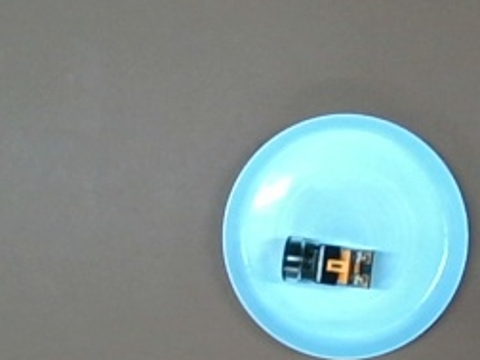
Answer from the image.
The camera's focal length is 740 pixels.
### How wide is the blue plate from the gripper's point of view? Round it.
19 cm.

